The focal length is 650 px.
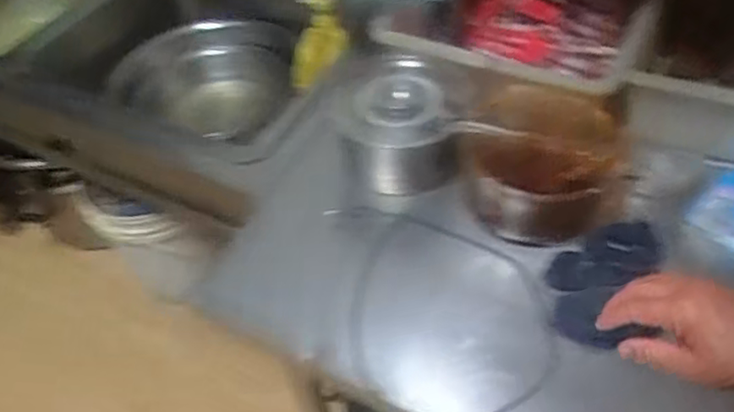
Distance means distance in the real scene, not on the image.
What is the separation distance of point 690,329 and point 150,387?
149.7cm

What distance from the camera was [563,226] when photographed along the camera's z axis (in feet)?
2.395

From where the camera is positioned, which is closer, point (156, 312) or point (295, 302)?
point (295, 302)

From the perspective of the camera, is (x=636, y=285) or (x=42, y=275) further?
(x=42, y=275)

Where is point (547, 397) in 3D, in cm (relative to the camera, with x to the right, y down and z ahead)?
(17.7, 18.8, 63.6)

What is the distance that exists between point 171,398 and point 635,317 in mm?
1414

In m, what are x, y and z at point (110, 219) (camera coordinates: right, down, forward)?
(-0.600, 0.031, 1.513)

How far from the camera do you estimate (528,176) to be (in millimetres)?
702

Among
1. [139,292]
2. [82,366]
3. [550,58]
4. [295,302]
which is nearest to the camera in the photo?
[295,302]

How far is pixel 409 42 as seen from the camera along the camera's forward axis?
2.738 feet

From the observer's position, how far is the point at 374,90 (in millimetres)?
858

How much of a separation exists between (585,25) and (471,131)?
0.971ft

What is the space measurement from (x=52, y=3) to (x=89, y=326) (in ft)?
2.880

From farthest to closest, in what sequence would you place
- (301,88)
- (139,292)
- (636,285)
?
(139,292)
(301,88)
(636,285)

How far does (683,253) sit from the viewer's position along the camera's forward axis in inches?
28.76

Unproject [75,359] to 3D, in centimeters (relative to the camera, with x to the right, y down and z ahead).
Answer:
(-78.8, 41.5, 175.3)

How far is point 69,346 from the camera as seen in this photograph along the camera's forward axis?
1.777 metres

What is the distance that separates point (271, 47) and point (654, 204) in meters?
0.974

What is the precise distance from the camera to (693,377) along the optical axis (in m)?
0.456

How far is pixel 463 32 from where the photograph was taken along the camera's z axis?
0.962m

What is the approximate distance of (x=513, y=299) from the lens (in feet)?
2.359

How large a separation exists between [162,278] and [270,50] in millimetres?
887

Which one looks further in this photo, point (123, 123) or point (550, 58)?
point (123, 123)
